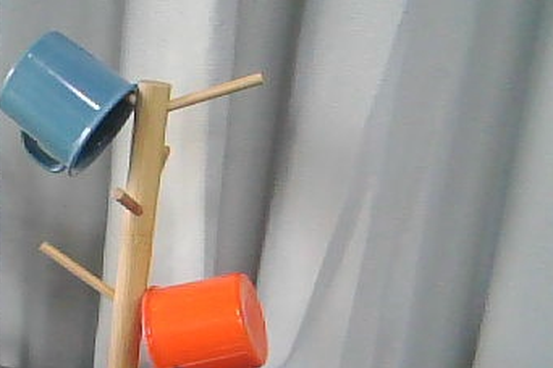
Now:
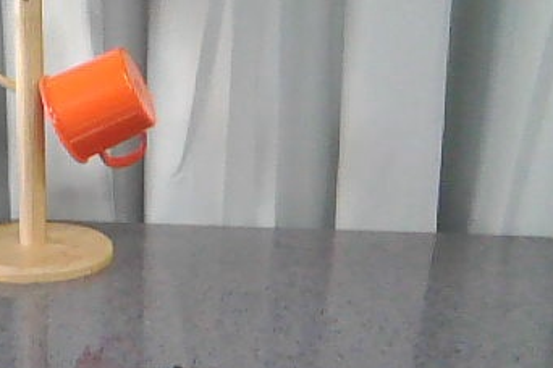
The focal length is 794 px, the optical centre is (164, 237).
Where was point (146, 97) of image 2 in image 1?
[257, 327]
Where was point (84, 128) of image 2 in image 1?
[183, 358]
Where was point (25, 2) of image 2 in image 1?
[136, 217]
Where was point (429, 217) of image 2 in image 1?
out of view
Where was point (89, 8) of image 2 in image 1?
[207, 188]
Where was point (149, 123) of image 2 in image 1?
[261, 361]
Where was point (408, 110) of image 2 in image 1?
out of view
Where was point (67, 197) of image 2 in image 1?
out of view
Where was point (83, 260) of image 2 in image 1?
out of view
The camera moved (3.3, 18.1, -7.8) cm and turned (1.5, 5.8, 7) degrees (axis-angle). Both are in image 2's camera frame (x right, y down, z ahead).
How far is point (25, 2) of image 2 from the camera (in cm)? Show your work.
In image 1: (136, 217)
Lens distortion: small
Without the rotation = (136, 217) rotated by (-1.5, -5.8, -7) degrees = (54, 246)
Shift in y = 246 − 2 = 244 px
Pixels from centre = 246 − 237 = 9 px
Depth = (focal length × move down − pixels from centre × move ahead) / shift = (794 × 18.1 − 9 × (-7.8)) / 244 = (14371.4 − (-70.2)) / 244 = 14441.6 / 244 = 59.2 cm
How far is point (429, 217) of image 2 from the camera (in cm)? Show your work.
In image 1: out of view, so can't triangulate
Depth by eye ≈ 75.2 cm
